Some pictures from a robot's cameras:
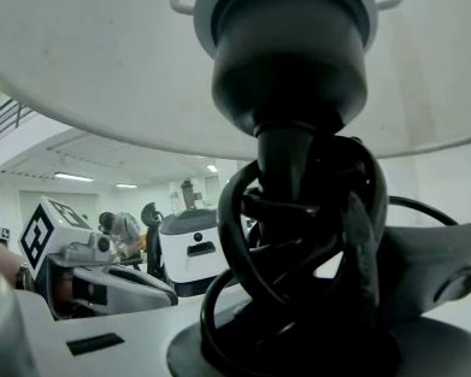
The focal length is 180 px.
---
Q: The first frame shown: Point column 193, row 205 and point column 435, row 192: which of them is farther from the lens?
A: Of point column 193, row 205 and point column 435, row 192, the camera is farther from point column 193, row 205.
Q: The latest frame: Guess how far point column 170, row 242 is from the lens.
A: Looking through the camera, point column 170, row 242 is about 43.8in away.
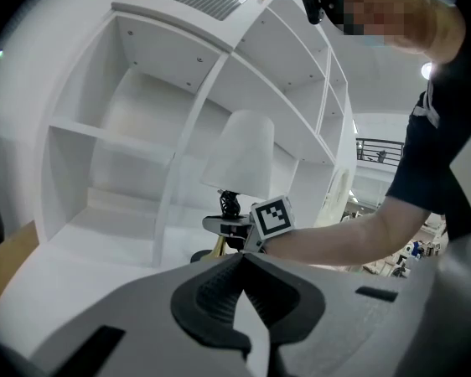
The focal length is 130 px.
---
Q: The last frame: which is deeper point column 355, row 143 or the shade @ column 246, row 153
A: Of point column 355, row 143 and the shade @ column 246, row 153, the one with the larger depth is point column 355, row 143.
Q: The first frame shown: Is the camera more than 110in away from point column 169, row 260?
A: no
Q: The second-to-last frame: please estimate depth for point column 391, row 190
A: The camera is separated from point column 391, row 190 by 21.2in.
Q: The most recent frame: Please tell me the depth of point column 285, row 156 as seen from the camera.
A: Seen from the camera, point column 285, row 156 lies at a depth of 28.1in.
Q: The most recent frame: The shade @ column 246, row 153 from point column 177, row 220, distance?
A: Measured point to point, the shade @ column 246, row 153 and point column 177, row 220 are 15.2in apart.
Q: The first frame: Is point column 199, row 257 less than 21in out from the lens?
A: no
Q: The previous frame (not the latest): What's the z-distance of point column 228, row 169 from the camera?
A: From the lens, point column 228, row 169 is about 80.0in away.
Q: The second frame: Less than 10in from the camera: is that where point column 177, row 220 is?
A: no
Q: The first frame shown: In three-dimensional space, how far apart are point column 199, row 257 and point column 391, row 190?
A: Going straight from point column 199, row 257 to point column 391, row 190 covers 42.6in.
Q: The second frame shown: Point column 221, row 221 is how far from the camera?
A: Point column 221, row 221 has a depth from the camera of 10.0in.
